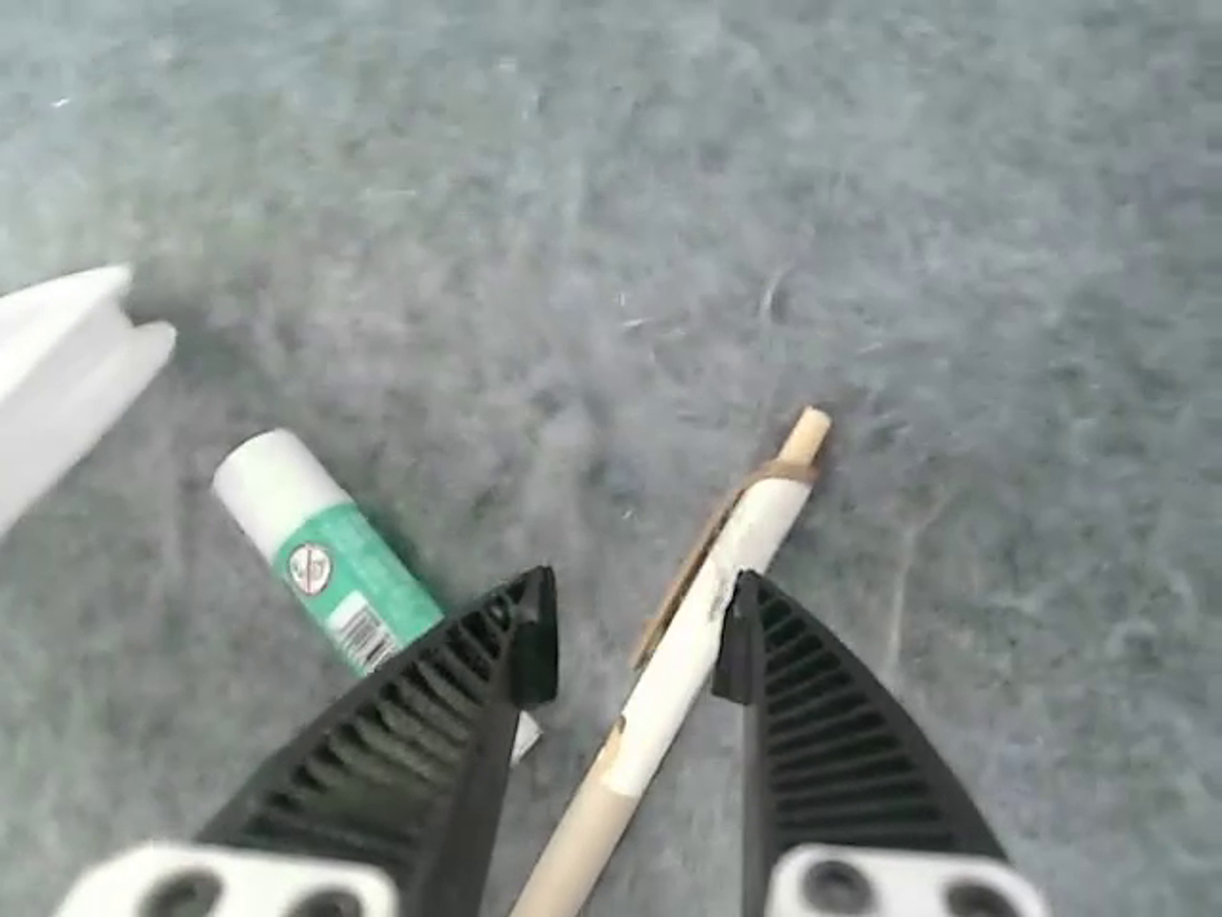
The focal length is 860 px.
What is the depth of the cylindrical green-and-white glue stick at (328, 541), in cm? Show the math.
Actual span: about 2.0 cm
Edges: (285, 577), (362, 514)
Span in the image = sqrt((362 - 285)^2 + (577 - 514)^2) = 99 px
Distance from the camera = focal length * actual span / span in the image = 860 * 2.0 / 99 = 17.4 cm
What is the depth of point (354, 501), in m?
0.188
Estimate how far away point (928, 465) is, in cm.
15.8
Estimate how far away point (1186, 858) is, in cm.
14.1
